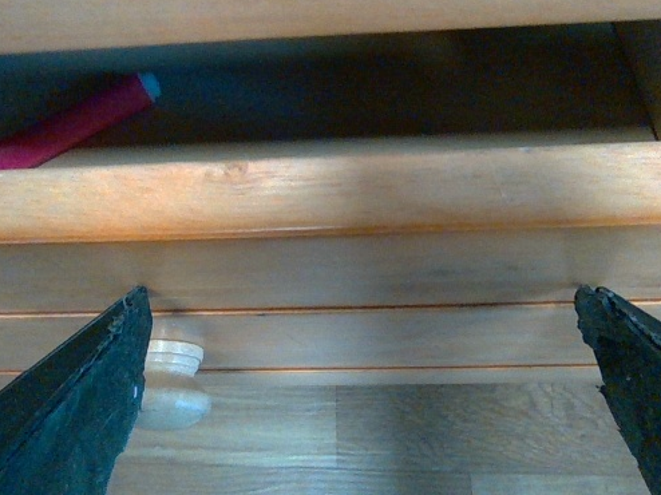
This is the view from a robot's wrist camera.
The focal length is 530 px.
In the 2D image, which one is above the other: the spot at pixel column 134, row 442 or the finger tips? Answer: the finger tips
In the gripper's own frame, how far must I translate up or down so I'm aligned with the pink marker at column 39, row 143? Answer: 23 mm down
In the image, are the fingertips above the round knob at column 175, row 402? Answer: yes
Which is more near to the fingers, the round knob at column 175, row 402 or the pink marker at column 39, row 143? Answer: the round knob
